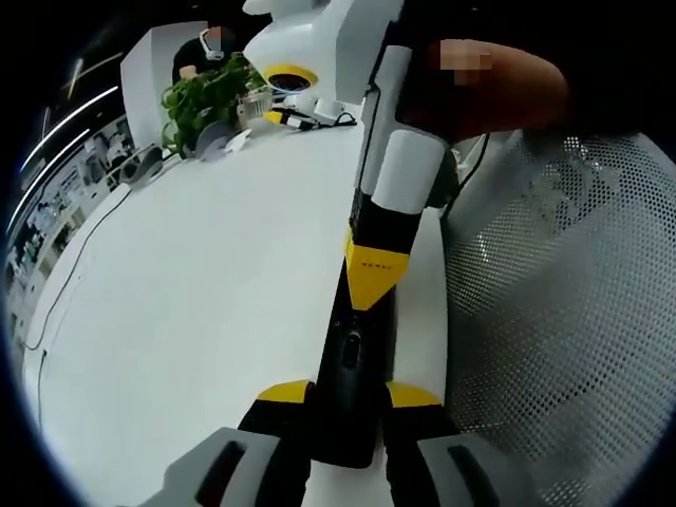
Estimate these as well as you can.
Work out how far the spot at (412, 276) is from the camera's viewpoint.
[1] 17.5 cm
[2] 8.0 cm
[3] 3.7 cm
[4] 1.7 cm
1
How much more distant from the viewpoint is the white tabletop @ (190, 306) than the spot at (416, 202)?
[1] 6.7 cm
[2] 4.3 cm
1
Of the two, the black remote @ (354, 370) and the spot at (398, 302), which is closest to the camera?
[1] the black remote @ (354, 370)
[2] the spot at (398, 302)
1
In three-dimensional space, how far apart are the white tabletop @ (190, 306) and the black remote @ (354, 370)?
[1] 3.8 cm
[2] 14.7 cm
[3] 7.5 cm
2
